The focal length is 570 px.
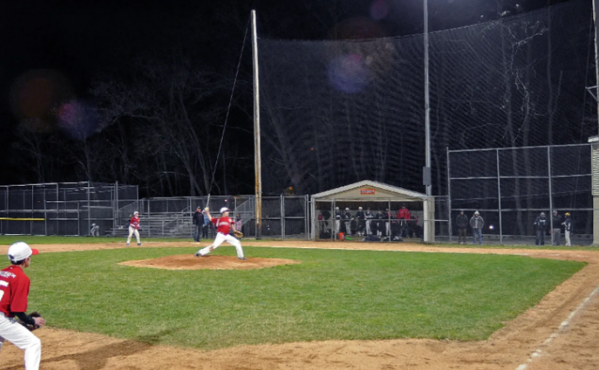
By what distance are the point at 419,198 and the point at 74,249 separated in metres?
15.4

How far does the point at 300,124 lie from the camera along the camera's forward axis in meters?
32.9

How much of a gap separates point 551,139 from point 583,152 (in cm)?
369

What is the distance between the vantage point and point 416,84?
1134 inches

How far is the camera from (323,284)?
1218 centimetres

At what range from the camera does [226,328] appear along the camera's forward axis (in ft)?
26.0

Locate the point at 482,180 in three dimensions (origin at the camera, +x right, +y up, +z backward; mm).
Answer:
(8160, 179, -26421)

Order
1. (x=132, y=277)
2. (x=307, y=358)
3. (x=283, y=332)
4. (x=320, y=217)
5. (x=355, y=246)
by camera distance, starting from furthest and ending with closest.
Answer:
(x=320, y=217) → (x=355, y=246) → (x=132, y=277) → (x=283, y=332) → (x=307, y=358)

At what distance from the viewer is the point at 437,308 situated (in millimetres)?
9498

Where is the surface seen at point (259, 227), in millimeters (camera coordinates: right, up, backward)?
(-2027, -2136, -28826)

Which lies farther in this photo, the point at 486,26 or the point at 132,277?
the point at 486,26

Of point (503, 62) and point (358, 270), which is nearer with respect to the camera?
point (358, 270)

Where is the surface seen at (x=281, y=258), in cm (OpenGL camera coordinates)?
(-57, -232, -1813)

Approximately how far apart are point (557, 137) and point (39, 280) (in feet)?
81.9

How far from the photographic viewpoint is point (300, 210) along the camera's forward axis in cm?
3213

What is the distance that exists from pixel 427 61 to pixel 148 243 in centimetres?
1543

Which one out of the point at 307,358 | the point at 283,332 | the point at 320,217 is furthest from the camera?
the point at 320,217

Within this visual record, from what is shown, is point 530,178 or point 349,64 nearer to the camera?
point 530,178

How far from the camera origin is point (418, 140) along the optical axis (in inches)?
1188

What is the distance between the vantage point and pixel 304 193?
34634mm

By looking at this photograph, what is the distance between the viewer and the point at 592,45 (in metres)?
26.7

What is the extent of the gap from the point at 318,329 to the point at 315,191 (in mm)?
26572

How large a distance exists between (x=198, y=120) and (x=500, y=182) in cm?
2411
